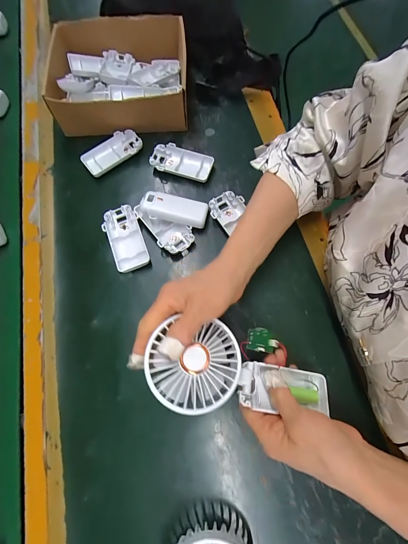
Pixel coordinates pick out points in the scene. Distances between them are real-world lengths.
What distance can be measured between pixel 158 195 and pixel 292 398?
0.30 metres

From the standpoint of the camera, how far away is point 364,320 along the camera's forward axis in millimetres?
246

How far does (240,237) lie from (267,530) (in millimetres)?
297

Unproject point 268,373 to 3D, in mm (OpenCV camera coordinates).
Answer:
(64, 100, 255)

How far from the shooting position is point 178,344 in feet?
0.72

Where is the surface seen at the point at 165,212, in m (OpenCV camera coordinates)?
(-0.054, -0.082, 0.355)

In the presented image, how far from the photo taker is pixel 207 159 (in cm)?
40.3

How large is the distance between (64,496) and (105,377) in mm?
120

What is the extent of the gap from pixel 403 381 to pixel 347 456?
0.07 meters

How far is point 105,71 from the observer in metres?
0.44

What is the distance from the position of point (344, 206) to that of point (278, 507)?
1.223ft

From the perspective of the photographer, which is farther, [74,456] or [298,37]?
[298,37]

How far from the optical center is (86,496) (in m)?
0.27

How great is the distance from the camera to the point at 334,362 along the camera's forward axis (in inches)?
12.07

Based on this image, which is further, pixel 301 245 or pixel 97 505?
pixel 301 245

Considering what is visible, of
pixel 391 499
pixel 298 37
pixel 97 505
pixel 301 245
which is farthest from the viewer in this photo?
pixel 298 37

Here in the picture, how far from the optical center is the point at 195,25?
444mm

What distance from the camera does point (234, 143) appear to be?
0.42 meters

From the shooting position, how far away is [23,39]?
20.30 inches

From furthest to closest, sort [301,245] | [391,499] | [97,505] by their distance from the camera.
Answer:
[301,245]
[97,505]
[391,499]

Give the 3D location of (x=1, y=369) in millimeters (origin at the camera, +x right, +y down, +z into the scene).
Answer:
(-286, 137, 363)

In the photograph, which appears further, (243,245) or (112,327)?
(112,327)

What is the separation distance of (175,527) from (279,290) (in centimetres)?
28.0
